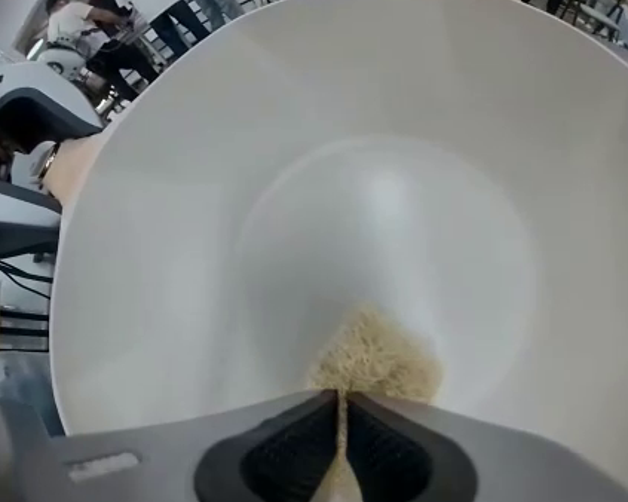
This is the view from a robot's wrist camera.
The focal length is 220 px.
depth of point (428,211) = 13.5 centimeters
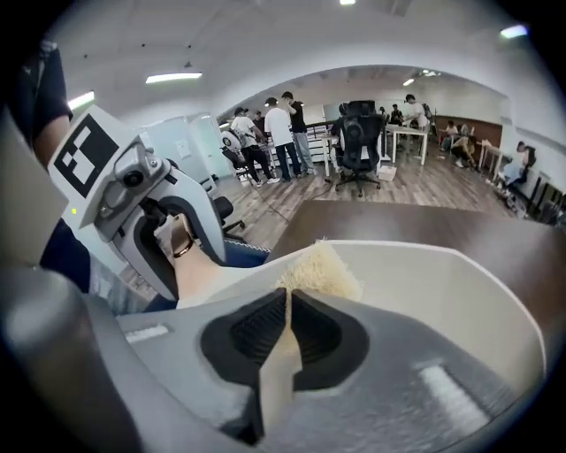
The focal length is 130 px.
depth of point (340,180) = 215.5 centimeters
